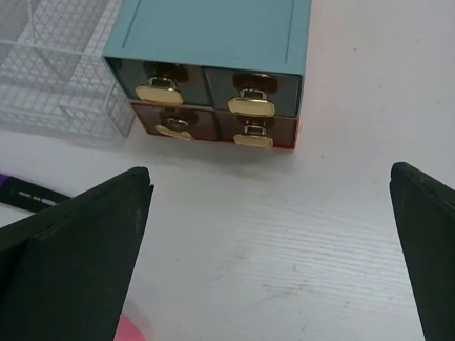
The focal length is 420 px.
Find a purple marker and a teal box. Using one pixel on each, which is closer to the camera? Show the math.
Purple marker: at (22, 195), depth: about 40.8 cm
Teal box: at (211, 29), depth: about 34.5 cm
Compare the depths: 34.5 < 40.8
Closer: teal box
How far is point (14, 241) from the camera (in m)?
0.08
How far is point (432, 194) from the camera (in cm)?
10.9
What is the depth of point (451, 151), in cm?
46.0
